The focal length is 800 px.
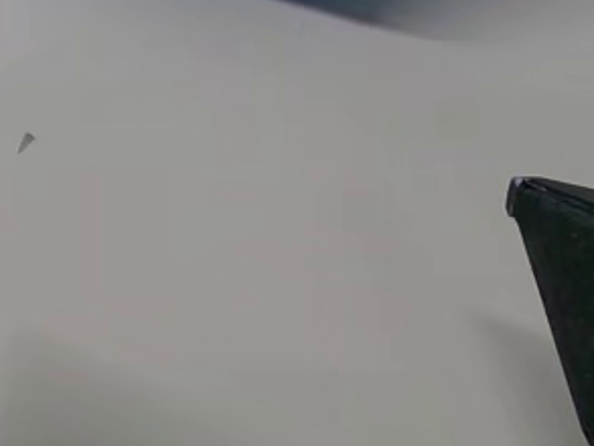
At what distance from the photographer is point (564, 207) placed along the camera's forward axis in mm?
97

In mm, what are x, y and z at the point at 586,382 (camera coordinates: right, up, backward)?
(30, -17, -93)

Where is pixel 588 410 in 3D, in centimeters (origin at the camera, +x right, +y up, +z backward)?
(3.0, -2.0, -9.3)

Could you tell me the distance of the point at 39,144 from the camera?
0.553ft

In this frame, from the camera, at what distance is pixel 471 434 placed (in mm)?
117

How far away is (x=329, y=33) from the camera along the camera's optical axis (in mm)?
206

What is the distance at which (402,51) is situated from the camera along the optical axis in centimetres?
20.1

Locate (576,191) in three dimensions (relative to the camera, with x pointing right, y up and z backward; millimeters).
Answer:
(33, 4, -101)

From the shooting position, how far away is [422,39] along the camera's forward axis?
0.670 ft

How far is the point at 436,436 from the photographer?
0.385 feet

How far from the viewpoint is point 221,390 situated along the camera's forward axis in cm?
12.2

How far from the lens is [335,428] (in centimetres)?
11.9
